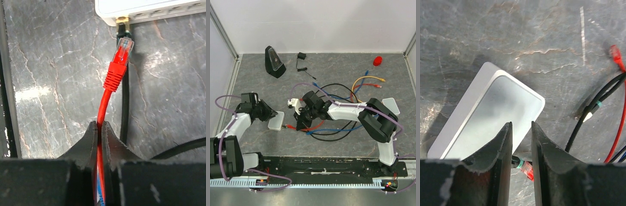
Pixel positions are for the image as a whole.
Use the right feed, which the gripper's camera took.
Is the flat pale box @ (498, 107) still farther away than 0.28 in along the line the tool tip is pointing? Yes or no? Yes.
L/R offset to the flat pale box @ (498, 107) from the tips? Left by 2.0 cm.
